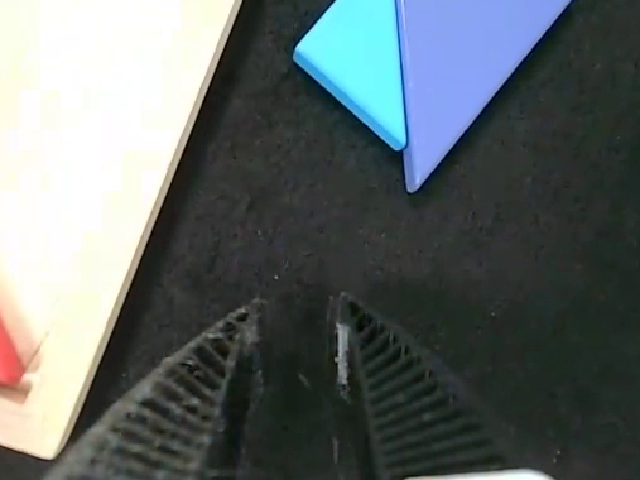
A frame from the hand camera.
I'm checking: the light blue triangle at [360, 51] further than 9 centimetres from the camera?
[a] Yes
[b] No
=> a
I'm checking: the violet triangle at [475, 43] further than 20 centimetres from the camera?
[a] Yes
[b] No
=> b
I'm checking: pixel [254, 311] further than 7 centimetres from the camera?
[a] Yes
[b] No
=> a
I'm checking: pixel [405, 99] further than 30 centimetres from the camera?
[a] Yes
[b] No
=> b
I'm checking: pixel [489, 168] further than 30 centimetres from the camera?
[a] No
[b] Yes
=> a
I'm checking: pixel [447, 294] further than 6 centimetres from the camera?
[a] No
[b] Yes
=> b
